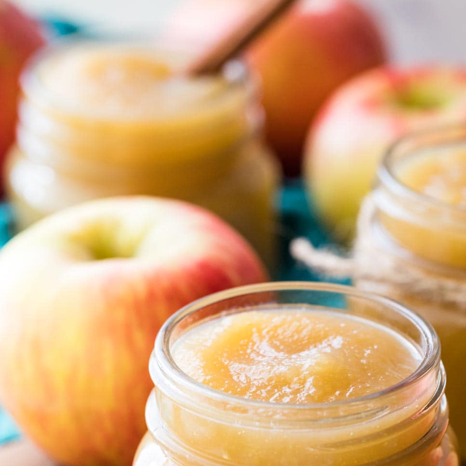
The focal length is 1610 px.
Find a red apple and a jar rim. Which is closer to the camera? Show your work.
Red apple: at (380, 124), depth ≈ 56.0 cm
Jar rim: at (194, 387), depth ≈ 35.6 cm
Compare the depths: 35.6 < 56.0
Answer: jar rim
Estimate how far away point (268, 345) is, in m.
0.376
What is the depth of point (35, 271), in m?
0.438
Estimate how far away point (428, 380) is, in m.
0.362
